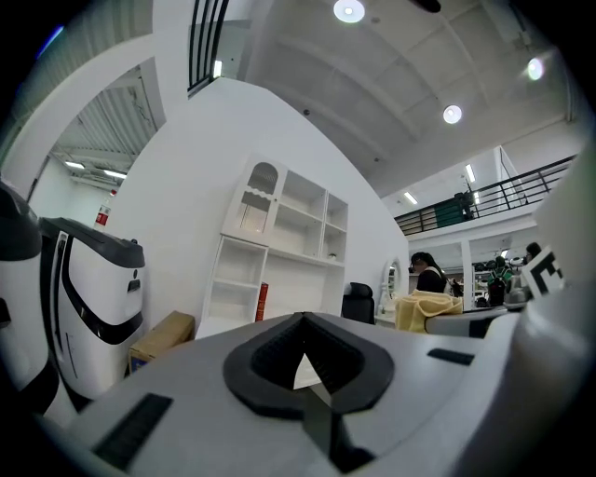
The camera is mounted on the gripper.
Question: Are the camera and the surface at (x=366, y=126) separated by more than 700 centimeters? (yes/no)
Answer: no

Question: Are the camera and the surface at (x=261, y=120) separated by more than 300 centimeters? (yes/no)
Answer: no

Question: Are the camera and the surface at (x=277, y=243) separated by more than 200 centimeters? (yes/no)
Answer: no

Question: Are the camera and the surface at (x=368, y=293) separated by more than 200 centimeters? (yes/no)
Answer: no

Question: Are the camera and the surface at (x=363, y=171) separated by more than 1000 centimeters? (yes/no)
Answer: no

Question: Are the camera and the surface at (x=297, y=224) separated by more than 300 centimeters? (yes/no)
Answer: no

